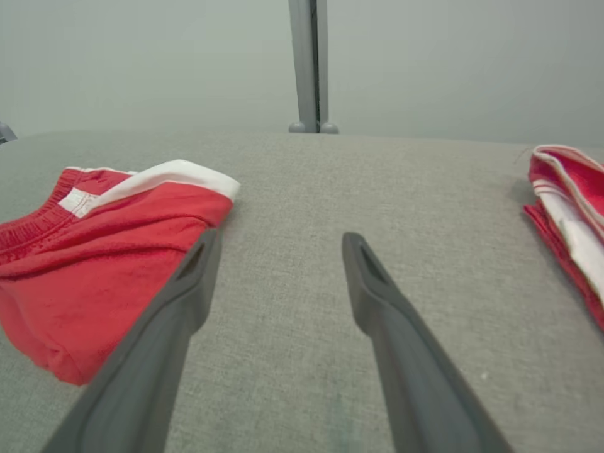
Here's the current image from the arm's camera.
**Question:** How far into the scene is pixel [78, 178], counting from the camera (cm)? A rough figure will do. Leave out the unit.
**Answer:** 26

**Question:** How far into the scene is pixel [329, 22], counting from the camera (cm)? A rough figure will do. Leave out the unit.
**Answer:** 53

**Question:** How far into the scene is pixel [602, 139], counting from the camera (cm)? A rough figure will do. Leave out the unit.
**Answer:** 55

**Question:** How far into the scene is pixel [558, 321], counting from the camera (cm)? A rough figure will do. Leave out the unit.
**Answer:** 18

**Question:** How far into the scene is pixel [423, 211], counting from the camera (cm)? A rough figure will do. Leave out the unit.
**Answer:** 25

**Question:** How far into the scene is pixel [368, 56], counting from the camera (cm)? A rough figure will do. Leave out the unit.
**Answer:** 56

